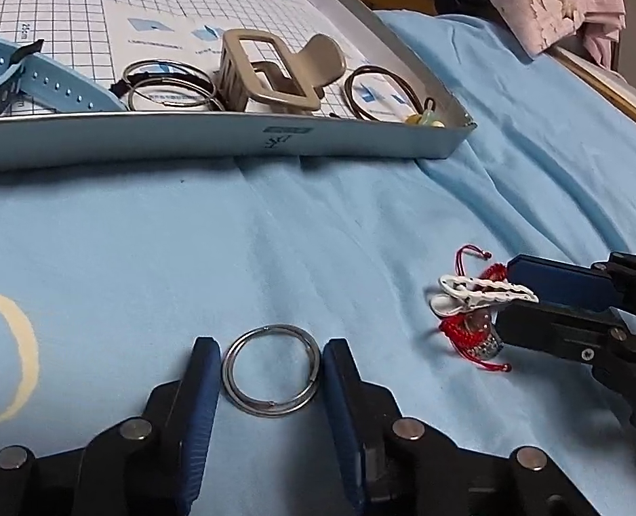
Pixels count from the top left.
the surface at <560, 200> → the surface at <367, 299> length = 0.18 meters
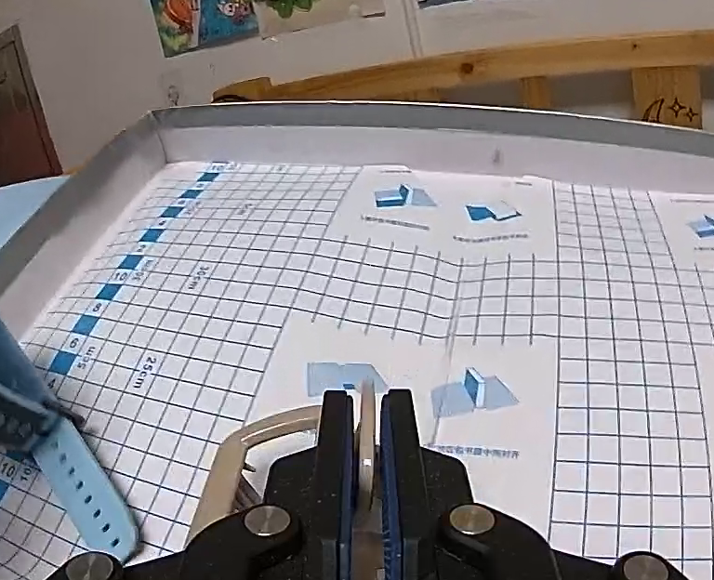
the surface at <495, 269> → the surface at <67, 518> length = 0.18 meters
